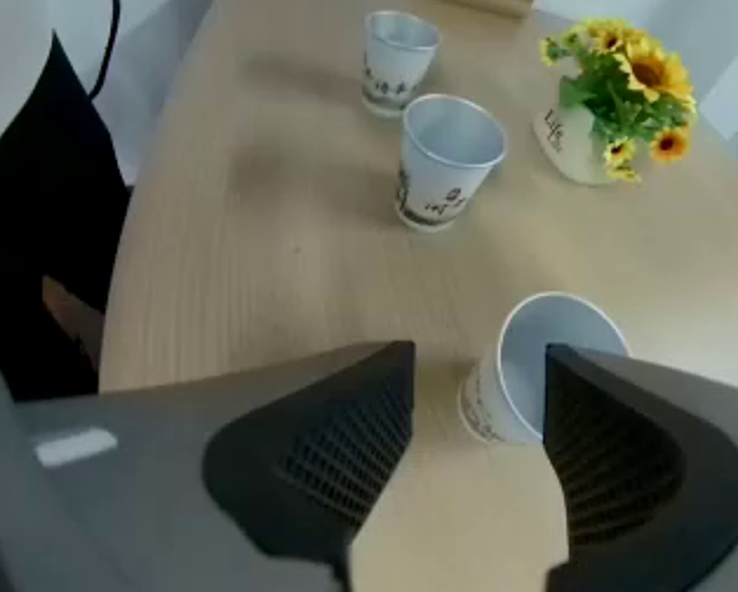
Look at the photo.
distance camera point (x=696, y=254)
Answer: 12.1 inches
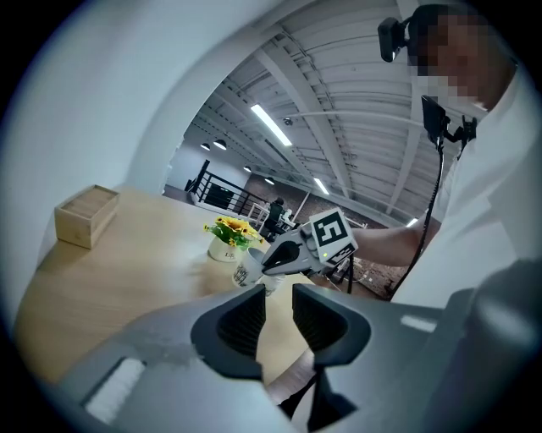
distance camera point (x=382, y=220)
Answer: 141.2 inches
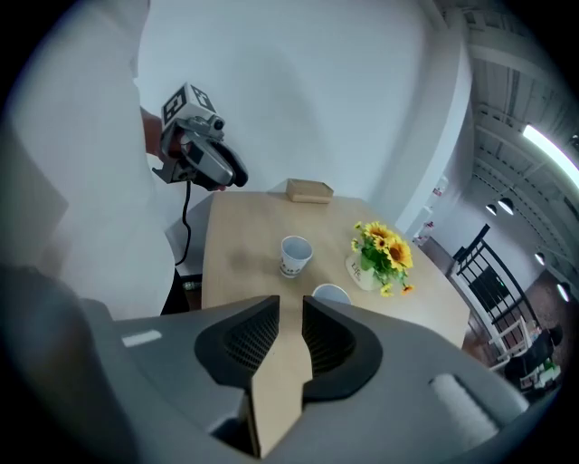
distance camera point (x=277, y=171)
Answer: 26.0 inches
